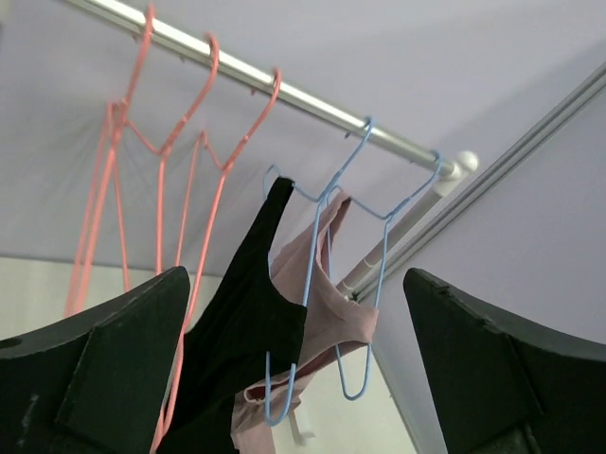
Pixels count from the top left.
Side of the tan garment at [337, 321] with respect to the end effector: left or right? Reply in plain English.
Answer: My answer: right.
